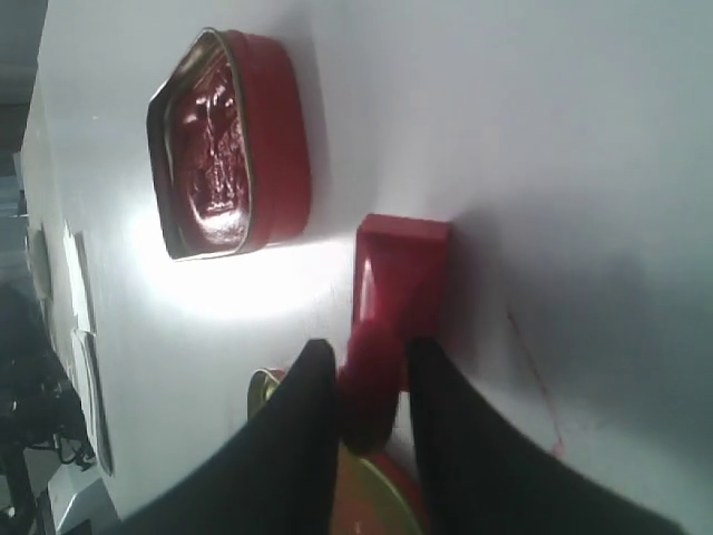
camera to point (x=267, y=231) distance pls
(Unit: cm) About 18.8cm
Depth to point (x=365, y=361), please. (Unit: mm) About 108mm
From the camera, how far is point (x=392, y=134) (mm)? About 151mm
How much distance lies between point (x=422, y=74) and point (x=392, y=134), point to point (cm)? About 1.8cm
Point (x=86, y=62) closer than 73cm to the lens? Yes
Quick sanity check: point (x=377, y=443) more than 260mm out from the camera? No
